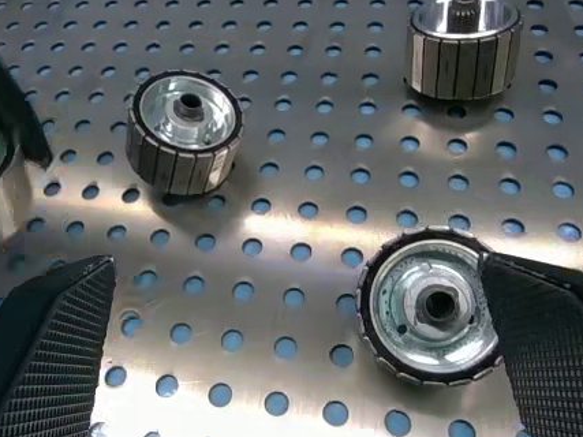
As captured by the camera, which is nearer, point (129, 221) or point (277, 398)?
point (277, 398)

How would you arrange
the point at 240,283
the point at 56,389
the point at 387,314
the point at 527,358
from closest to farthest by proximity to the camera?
the point at 56,389 < the point at 527,358 < the point at 387,314 < the point at 240,283

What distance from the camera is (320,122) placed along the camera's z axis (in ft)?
0.69

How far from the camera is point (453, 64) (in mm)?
194

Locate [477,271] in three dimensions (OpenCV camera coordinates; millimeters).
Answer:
(47, 13, 145)

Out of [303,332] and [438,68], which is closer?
[303,332]

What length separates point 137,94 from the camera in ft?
0.57

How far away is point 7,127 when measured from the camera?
0.16 m

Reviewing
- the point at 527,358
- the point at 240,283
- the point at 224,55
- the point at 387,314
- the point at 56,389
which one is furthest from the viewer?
the point at 224,55

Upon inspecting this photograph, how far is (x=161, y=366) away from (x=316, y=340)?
0.05 m

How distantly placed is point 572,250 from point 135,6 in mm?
219

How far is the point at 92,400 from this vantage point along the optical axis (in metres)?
0.09

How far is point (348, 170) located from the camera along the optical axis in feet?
0.65

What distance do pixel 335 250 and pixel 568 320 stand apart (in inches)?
4.02

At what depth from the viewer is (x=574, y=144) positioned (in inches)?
7.86

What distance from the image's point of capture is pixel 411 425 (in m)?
0.15

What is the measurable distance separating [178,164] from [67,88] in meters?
0.09

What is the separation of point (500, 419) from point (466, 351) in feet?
0.09

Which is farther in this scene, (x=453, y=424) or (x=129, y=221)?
(x=129, y=221)

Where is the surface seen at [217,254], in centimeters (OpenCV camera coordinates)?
(-2.5, 1.2, 18.0)

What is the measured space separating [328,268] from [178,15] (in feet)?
0.50

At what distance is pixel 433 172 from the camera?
0.20 m

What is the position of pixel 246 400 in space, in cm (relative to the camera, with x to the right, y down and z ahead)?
(-1.3, 5.2, 15.4)
